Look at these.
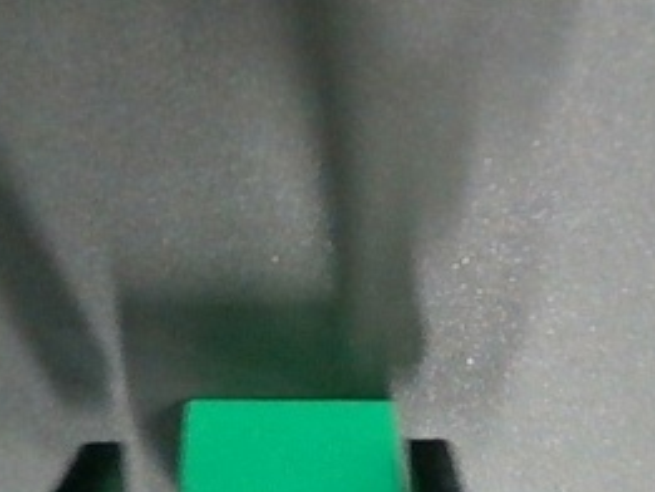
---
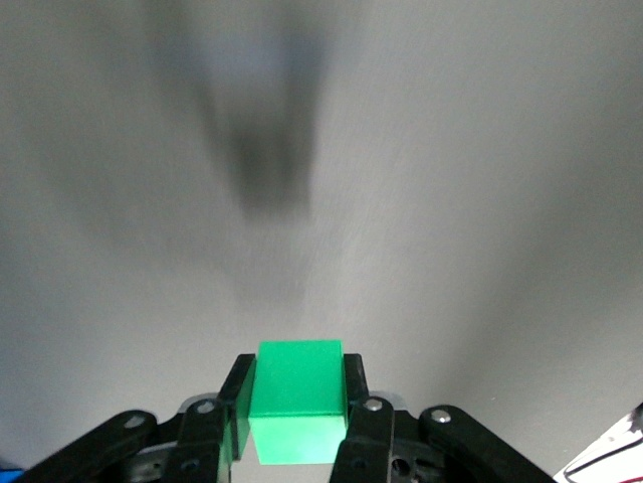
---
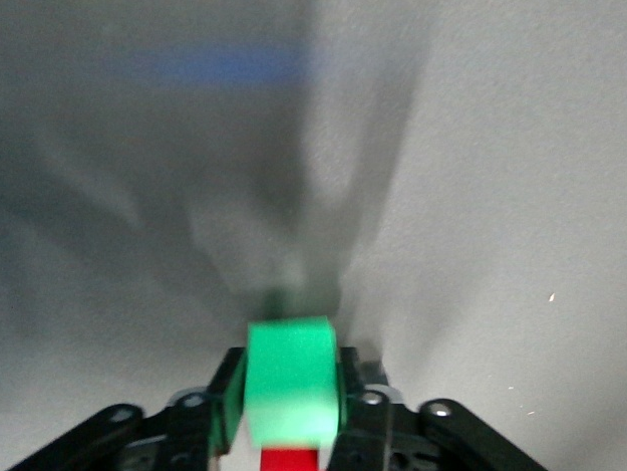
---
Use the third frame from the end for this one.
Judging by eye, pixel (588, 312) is 15.3cm from the camera.
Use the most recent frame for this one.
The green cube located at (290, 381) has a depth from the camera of 13.9cm.
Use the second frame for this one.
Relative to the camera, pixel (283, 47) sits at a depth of 16.2cm.
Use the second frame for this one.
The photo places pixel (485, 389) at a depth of 33.8cm.
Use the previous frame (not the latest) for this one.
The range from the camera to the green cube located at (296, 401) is 13.6cm.
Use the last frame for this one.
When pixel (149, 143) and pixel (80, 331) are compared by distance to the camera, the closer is pixel (149, 143).
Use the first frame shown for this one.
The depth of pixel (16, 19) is 11.7cm.
